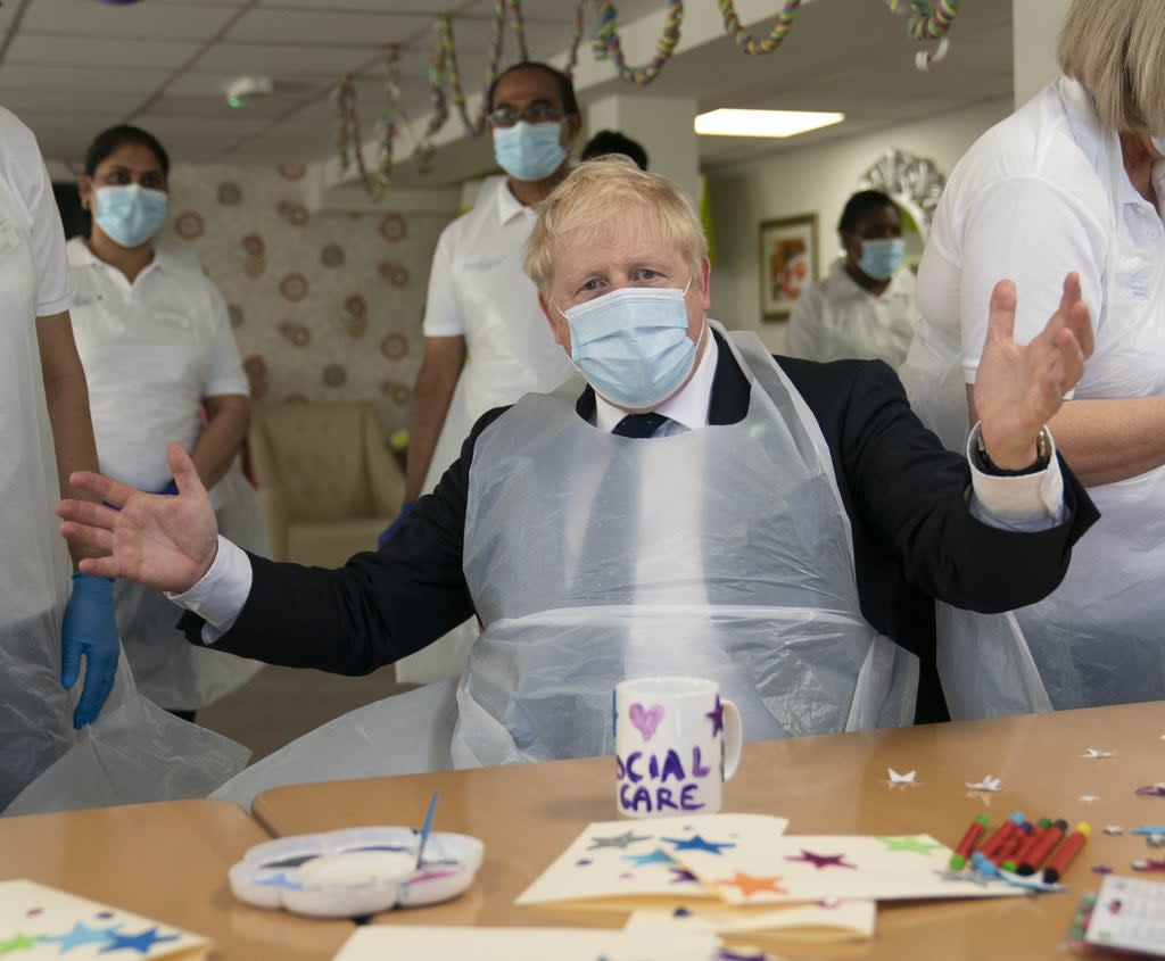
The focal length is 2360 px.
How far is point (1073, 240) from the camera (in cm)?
223.8
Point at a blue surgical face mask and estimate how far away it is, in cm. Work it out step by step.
Pixel: (633, 344)
Edges: (560, 313), (691, 369)
Size in pixels = √((691 - 560)² + (369 - 313)²) = 142 px
Real size ≈ 13.6 cm
Distance = focal length · real size / size in pixels = 2360 · 13.6 / 142 = 226.0 cm
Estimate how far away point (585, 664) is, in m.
2.160
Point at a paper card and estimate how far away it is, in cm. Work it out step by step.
Pixel: (836, 869)
Edges: (685, 864), (1021, 891)
Size in pixels = √((1021 - 685)² + (891 - 864)²) = 337 px
Real size ≈ 23.0 cm
Distance = focal length · real size / size in pixels = 2360 · 23.0 / 337 = 161.1 cm
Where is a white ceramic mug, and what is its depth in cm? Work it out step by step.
Pixel: (674, 746)
Edges: (662, 815), (684, 677)
Size in pixels = √((684 - 662)² + (815 - 677)²) = 140 px
Real size ≈ 10.3 cm
Distance = focal length · real size / size in pixels = 2360 · 10.3 / 140 = 173.6 cm
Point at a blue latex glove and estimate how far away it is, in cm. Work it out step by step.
Pixel: (90, 644)
Edges: (89, 723), (90, 577)
Size in pixels = √((90 - 89)² + (723 - 577)²) = 146 px
Real size ≈ 15.4 cm
Distance = focal length · real size / size in pixels = 2360 · 15.4 / 146 = 248.9 cm
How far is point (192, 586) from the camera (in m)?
2.104
